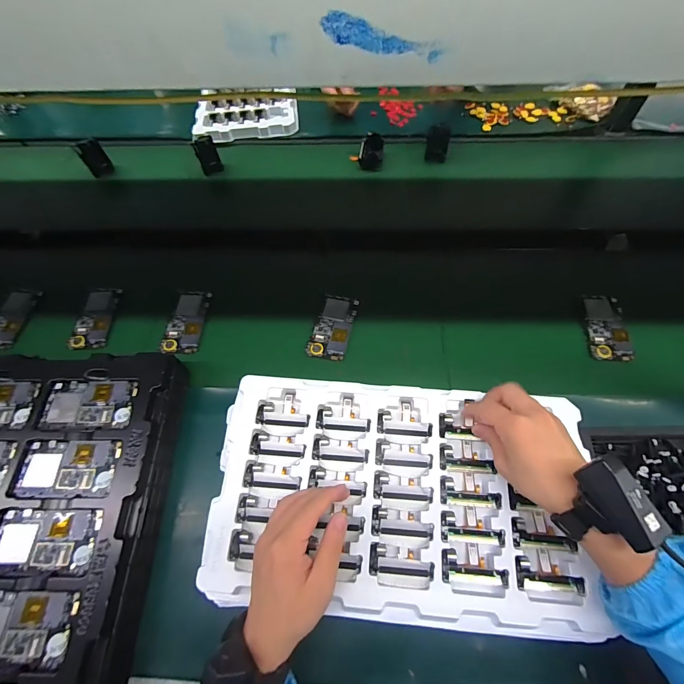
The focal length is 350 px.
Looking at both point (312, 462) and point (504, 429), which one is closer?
point (504, 429)

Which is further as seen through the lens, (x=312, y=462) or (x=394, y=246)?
(x=394, y=246)

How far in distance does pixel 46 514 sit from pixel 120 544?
10.6cm

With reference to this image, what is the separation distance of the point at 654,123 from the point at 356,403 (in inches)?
38.78

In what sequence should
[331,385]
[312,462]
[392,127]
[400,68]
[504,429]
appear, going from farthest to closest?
[392,127] > [331,385] > [312,462] > [504,429] > [400,68]

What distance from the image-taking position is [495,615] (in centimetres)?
33.2

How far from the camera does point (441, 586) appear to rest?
0.350m

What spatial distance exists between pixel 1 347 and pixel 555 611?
0.885m

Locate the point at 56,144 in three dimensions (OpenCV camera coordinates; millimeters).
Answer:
(-665, -458, 867)

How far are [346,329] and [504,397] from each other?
0.286 m

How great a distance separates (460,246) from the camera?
67.8 cm

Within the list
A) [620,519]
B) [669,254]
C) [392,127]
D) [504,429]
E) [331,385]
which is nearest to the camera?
[620,519]

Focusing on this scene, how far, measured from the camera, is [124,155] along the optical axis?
0.835 m

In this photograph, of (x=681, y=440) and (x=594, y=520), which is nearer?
(x=594, y=520)

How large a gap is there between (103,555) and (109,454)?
11.7 cm

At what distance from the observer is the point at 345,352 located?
579 millimetres

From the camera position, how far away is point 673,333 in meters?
0.604

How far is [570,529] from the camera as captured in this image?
0.309 metres

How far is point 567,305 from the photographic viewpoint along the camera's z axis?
608 mm

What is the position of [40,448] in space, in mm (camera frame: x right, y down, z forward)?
(-392, 140, 467)

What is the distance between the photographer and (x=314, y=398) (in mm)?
455

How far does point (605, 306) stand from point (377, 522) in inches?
20.79

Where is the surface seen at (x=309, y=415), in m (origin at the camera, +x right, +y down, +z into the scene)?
(-0.040, 0.095, 0.445)
